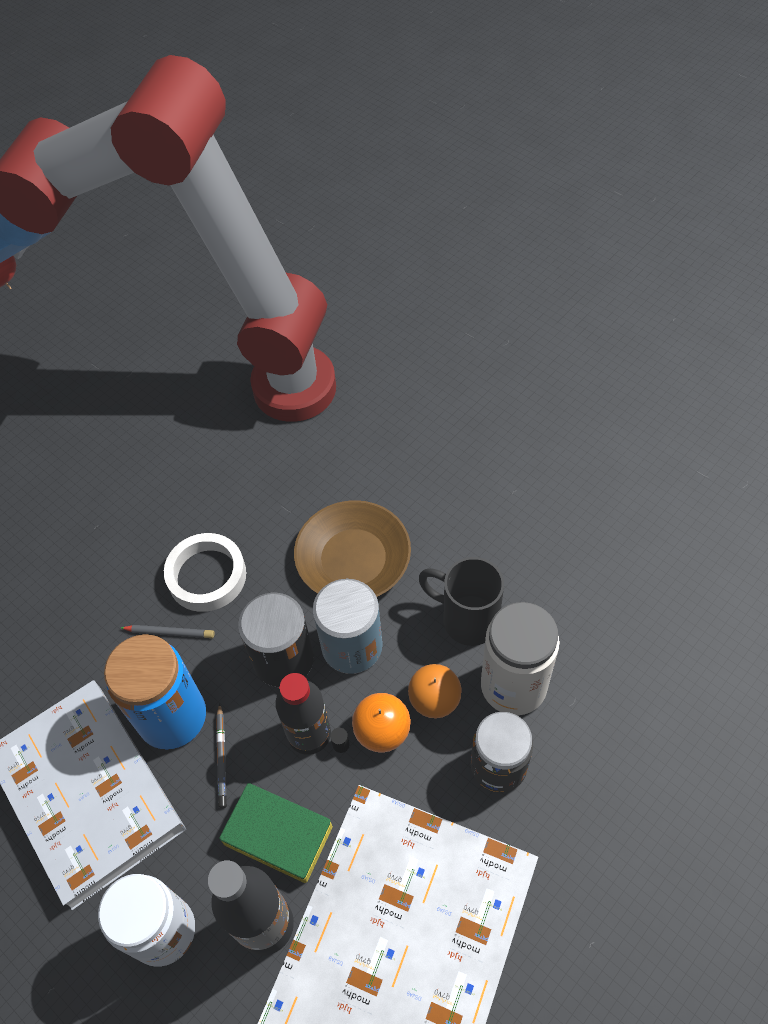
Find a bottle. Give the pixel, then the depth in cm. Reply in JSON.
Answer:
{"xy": [303, 714], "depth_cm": 102.0}

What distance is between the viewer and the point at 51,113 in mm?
1759

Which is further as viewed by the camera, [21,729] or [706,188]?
[706,188]

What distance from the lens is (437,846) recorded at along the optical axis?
105.3cm

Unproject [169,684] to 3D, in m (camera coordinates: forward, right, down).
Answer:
(1.008, -0.223, 0.179)

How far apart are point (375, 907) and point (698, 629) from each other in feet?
1.64

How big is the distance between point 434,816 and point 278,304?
64.1 centimetres

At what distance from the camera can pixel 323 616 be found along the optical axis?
3.551 ft

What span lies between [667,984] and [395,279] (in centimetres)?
102.3

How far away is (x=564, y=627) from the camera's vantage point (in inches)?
46.56

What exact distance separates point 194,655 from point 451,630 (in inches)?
12.37

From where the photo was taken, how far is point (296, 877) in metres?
1.03

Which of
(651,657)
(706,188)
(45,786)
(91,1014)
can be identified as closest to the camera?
(91,1014)

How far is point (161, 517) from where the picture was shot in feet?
4.24

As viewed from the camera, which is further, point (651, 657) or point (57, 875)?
point (651, 657)

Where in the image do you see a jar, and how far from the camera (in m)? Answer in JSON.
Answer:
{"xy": [146, 920], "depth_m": 0.906}

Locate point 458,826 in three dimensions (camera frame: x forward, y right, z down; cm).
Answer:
(106.3, 8.2, 34.4)

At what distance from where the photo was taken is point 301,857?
102.6 cm

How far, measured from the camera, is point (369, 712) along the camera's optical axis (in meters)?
1.07
